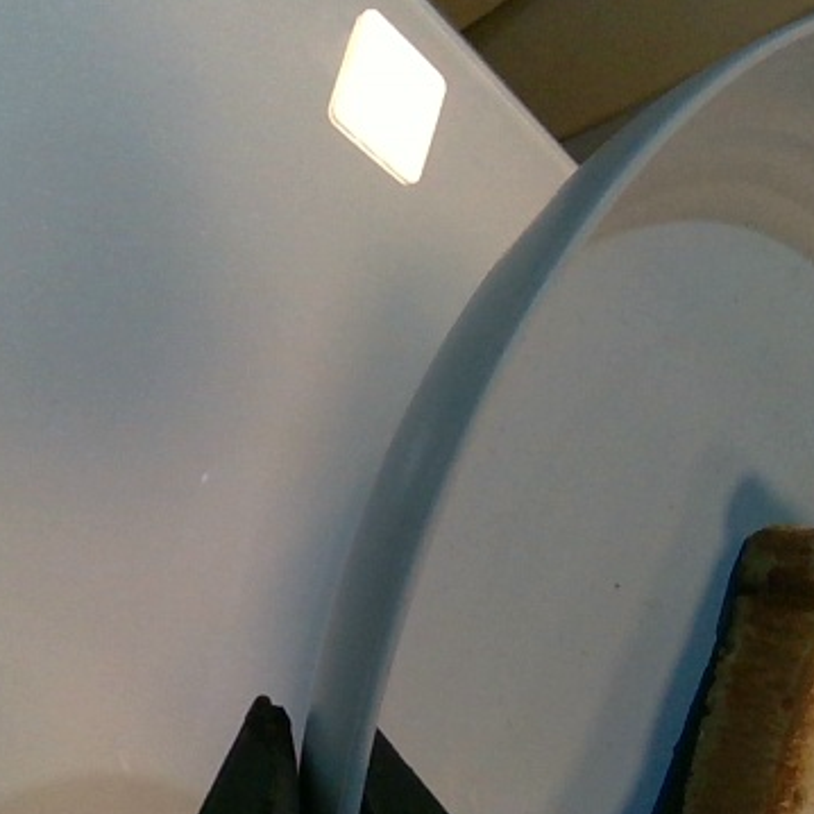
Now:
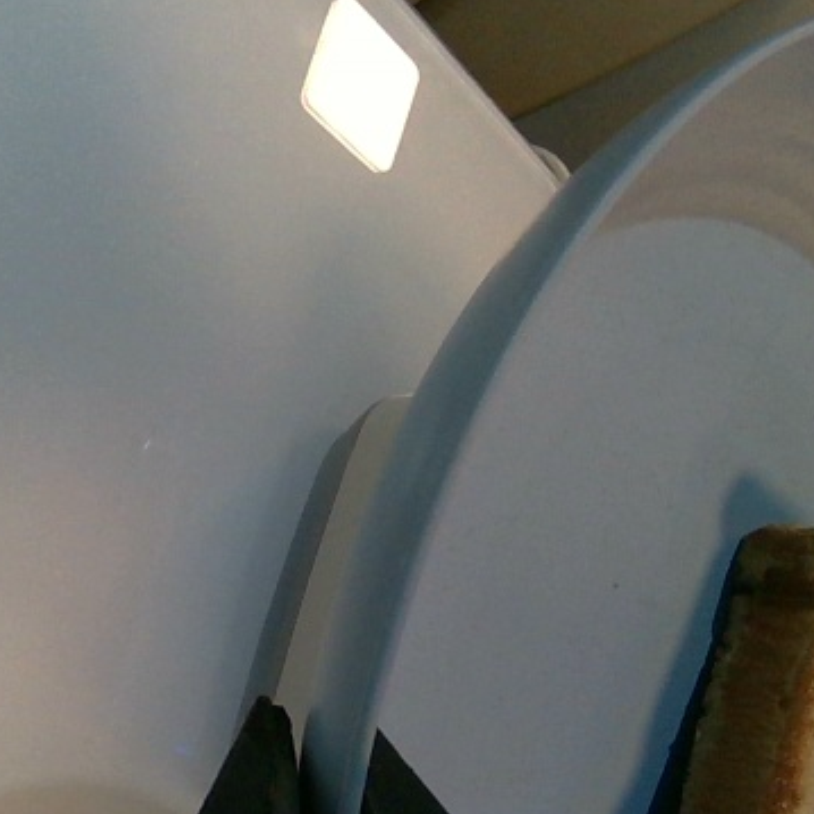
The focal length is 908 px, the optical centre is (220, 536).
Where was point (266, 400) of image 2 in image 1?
[303, 415]
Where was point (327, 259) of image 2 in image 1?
[360, 273]
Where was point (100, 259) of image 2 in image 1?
[139, 281]
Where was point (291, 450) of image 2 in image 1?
[329, 464]
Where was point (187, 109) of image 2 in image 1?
[219, 129]
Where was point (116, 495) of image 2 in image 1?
[160, 516]
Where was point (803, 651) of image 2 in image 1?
moved
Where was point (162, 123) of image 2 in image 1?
[195, 143]
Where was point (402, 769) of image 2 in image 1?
on the gripper
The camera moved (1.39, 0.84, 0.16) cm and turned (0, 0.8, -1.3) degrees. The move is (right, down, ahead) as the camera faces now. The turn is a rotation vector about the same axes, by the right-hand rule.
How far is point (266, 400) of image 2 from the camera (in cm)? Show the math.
In image 1: (303, 415)
Lens distortion: small
Without the rotation = (303, 415) rotated by (0, -0.8, 1.3) degrees = (293, 417)
Parallax in x = 293 - 266 = 27 px
Pixels from centre = 293 - 220 = 73 px
Depth = (focal length * move right - pixels from centre * move ahead) / parallax = (908 * 1.39 - 73 * 0.16) / 27 = (1262.12 - 11.68) / 27 = 1250.44 / 27 = 46.3 cm
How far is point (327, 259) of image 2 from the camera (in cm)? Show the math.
In image 1: (360, 273)
Lens distortion: small
Without the rotation = (360, 273) rotated by (0, -0.8, 1.3) degrees = (353, 277)
Parallax in x = 353 - 327 = 26 px
Pixels from centre = 353 - 220 = 133 px
Depth = (focal length * move right - pixels from centre * move ahead) / parallax = (908 * 1.39 - 133 * 0.16) / 26 = (1262.12 - 21.28) / 26 = 1240.84 / 26 = 47.7 cm
